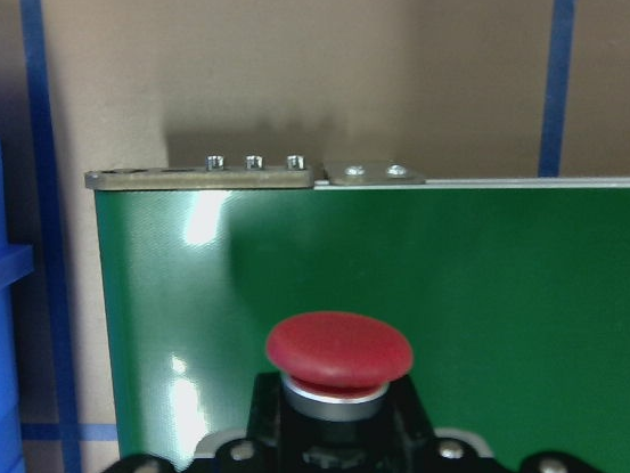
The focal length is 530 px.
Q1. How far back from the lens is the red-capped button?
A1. 0.143 m

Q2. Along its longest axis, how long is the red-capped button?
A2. 0.041 m

